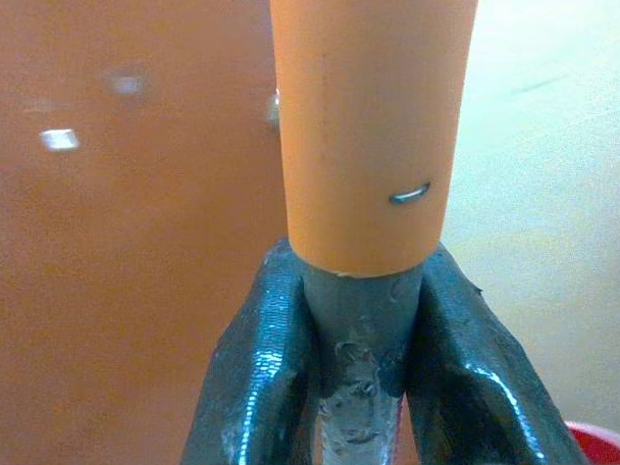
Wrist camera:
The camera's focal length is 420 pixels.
Q1. how about the point located at (x=368, y=131), is it farther than 91 millimetres from the camera
Yes or no?
A1. no

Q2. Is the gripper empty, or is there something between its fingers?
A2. Something is between its fingers

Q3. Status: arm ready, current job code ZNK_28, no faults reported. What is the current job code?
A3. ZNK_28

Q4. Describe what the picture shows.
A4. A close-up of an orange and grey rod-like object between two dark gripper fingers, with a brown surface and a pale surface behind it and a bit of something red in the lower right corner.

Q5. What's the front-to-back distance from the point at (x=373, y=374) to the point at (x=518, y=206), relative to the camera? (Unit: mm) A rough figure will do.
A5. My estimate is 581 millimetres.

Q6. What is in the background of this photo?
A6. There is a shiny brown surface on the left and a plain pale surface on the right.

